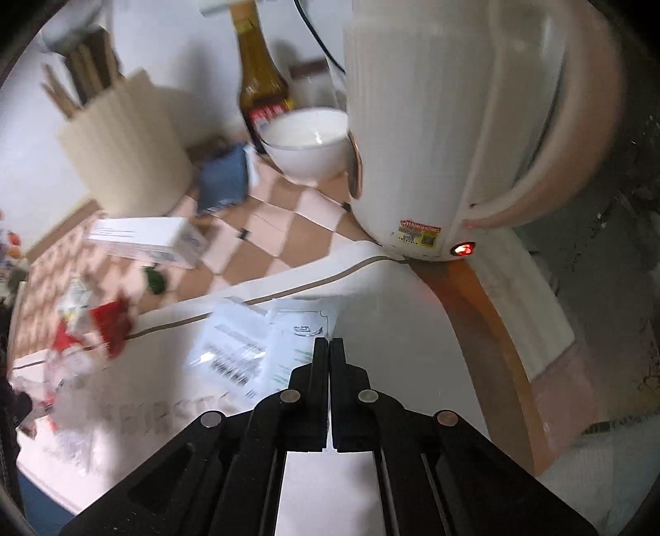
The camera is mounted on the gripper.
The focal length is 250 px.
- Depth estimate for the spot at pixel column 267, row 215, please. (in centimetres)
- 26.5 centimetres
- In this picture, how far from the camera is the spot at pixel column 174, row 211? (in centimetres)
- 29.7 centimetres
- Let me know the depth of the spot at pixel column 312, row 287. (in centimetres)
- 21.6 centimetres
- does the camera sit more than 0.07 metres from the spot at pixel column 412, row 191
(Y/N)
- Y
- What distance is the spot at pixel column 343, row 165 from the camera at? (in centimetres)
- 25.3 centimetres
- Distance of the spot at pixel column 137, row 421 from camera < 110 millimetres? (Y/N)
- N
